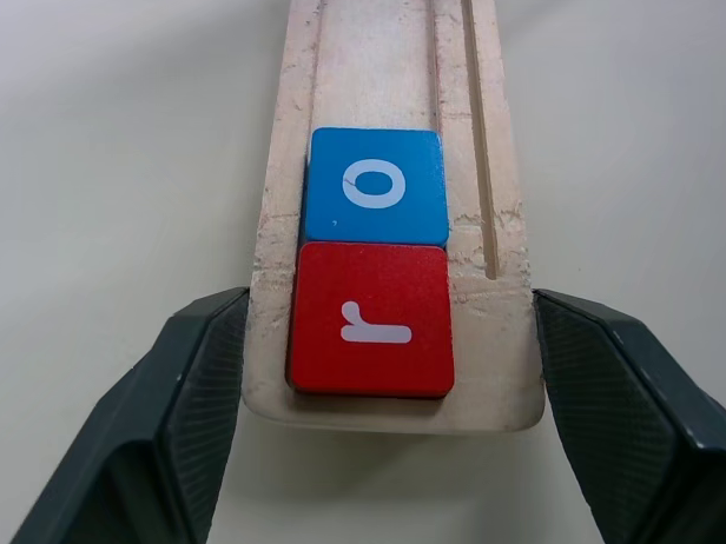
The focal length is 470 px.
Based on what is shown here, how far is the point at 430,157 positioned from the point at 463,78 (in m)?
0.039

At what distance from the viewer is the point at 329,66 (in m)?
0.133

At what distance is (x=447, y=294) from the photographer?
0.093 meters

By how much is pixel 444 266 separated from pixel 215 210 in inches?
2.93

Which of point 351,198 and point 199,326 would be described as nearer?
point 199,326

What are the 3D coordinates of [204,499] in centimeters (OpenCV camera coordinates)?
(-2.4, 3.5, 7.0)

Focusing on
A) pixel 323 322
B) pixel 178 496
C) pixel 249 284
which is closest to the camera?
pixel 178 496

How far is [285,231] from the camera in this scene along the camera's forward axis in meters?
0.109

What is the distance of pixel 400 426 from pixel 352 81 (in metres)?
0.095

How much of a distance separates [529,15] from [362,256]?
13.5 cm

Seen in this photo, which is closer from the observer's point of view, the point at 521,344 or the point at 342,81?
the point at 521,344

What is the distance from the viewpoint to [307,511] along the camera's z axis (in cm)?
9.8

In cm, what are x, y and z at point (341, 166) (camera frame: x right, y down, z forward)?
(-0.5, -2.4, 10.7)

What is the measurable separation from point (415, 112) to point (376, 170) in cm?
3.2

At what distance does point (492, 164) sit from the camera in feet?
0.380

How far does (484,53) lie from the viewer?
13.4cm

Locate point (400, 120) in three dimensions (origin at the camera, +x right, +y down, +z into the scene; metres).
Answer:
(0.010, -0.041, 0.127)

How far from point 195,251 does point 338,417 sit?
67 millimetres

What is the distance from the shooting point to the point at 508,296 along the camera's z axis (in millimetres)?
102

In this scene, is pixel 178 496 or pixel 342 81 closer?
pixel 178 496

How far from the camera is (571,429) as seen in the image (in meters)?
0.083

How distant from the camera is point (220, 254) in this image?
129 mm

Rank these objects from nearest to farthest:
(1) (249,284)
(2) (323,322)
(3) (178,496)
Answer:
(3) (178,496) < (2) (323,322) < (1) (249,284)
